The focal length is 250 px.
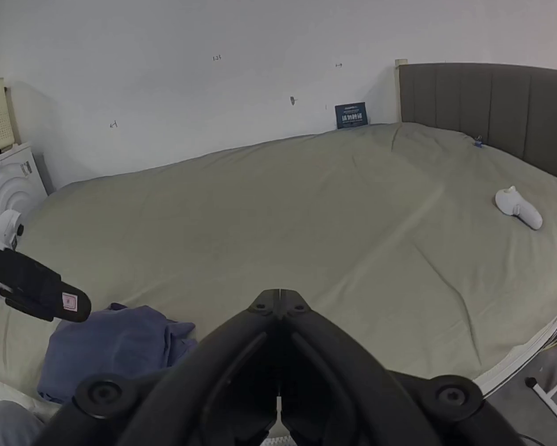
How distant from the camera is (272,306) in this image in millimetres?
96

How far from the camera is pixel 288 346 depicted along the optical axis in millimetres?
87

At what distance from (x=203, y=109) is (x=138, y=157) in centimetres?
45.4

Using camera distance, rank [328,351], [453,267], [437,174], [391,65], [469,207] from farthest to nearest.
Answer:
[391,65] → [437,174] → [469,207] → [453,267] → [328,351]

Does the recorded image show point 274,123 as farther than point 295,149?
Yes

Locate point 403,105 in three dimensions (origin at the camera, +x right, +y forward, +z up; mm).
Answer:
(651, 1093, 587)

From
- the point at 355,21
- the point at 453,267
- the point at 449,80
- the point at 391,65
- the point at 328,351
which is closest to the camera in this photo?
the point at 328,351

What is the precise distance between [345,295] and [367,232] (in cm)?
15.5

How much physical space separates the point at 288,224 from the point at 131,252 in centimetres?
35.8

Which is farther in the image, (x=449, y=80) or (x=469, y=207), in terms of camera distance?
(x=449, y=80)

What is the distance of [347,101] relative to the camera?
1190 mm

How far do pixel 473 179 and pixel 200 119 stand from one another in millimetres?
1182

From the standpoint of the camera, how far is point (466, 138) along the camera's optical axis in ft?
2.234

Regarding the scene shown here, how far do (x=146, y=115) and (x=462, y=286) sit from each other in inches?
55.34

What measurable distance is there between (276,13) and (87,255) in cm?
126.6

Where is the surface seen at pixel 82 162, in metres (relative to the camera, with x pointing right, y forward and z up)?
(-1.169, 1.174, 0.311)

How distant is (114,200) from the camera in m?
0.809

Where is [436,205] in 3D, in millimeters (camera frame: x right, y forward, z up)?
(342, 476, 26)

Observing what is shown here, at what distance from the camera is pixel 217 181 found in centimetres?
80.9

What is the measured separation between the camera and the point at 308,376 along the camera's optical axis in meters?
0.075

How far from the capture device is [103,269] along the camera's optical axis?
18.28 inches

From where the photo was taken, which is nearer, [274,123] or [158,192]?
[158,192]

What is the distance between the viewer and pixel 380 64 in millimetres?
1099
